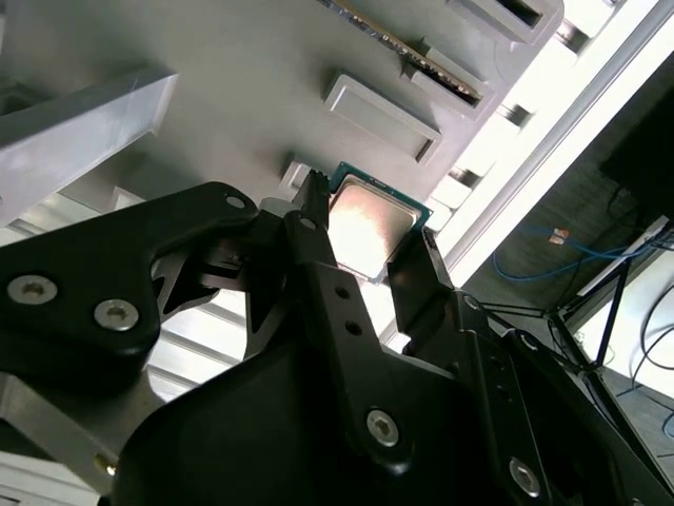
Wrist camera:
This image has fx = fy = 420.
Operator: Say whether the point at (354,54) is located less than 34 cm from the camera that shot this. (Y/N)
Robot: Y
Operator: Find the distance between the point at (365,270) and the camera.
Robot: Approximately 16.0 cm
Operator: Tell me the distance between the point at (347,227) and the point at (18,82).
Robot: Approximately 18.5 cm
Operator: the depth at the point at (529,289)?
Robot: Approximately 132.3 cm
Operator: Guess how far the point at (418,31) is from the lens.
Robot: Approximately 18.6 cm
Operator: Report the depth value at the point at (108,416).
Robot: Approximately 6.2 cm
